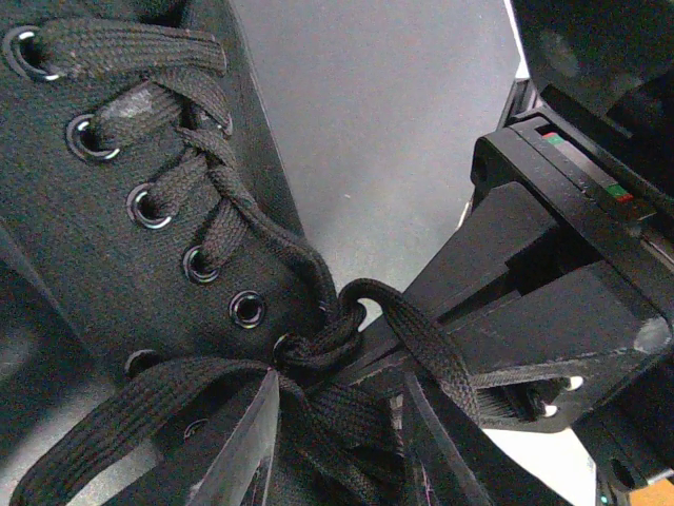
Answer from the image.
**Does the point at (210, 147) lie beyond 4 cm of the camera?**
yes

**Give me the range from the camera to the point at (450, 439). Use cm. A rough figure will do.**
It's roughly 6 cm from the lens.

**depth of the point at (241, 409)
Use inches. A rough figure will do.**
It's about 3 in away.

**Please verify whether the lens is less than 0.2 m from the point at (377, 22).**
no

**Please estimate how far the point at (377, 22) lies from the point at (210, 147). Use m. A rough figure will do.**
The distance is about 0.21 m.

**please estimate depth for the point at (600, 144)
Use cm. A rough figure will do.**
It's roughly 10 cm from the lens.

